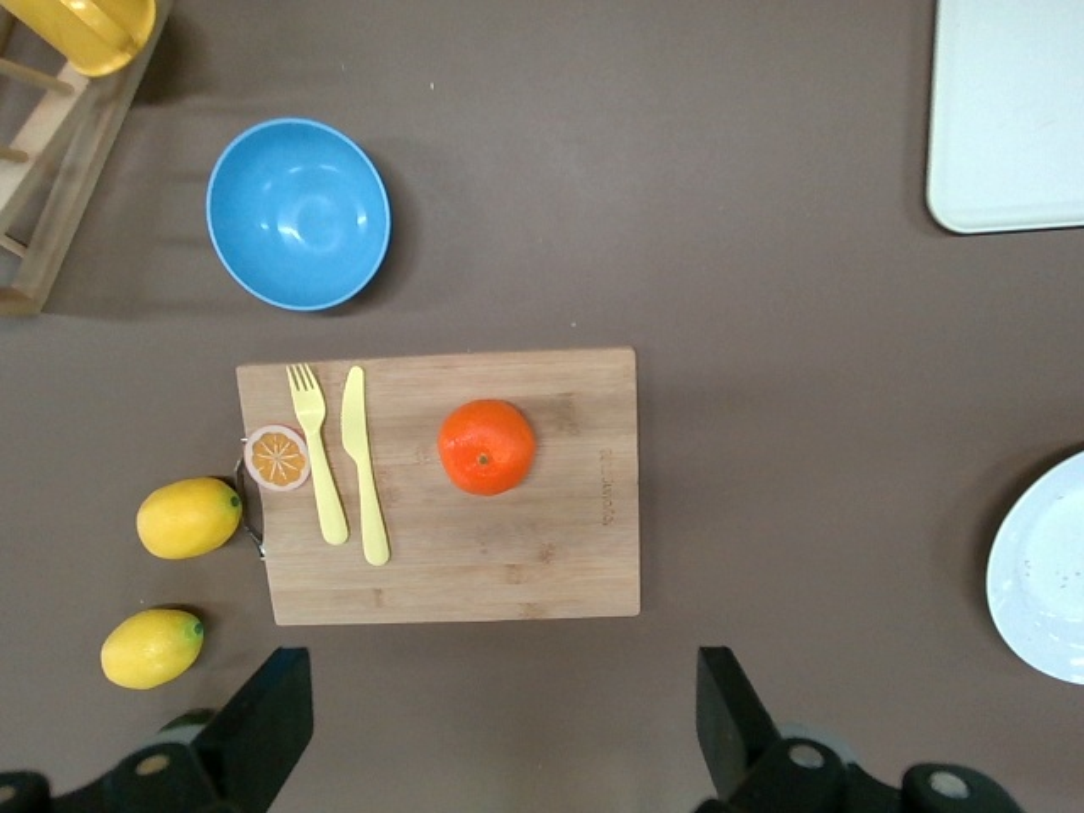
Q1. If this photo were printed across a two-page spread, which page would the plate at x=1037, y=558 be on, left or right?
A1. right

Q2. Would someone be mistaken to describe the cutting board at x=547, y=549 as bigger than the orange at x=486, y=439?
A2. no

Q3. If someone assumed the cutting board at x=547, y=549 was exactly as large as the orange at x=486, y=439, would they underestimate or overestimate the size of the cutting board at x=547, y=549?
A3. underestimate

